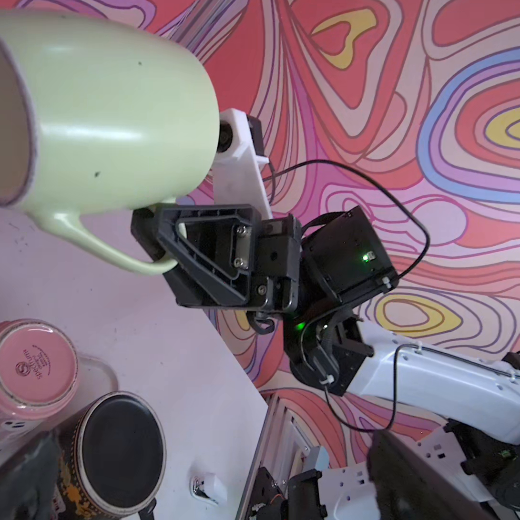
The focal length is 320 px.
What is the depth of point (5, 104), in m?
0.110
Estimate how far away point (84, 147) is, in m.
0.120
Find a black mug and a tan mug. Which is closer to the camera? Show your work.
Black mug: pixel (110, 439), depth ≈ 30.2 cm
Tan mug: pixel (78, 108), depth ≈ 11.5 cm
Comparison: 11.5 < 30.2
Answer: tan mug
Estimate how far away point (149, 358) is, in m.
0.546
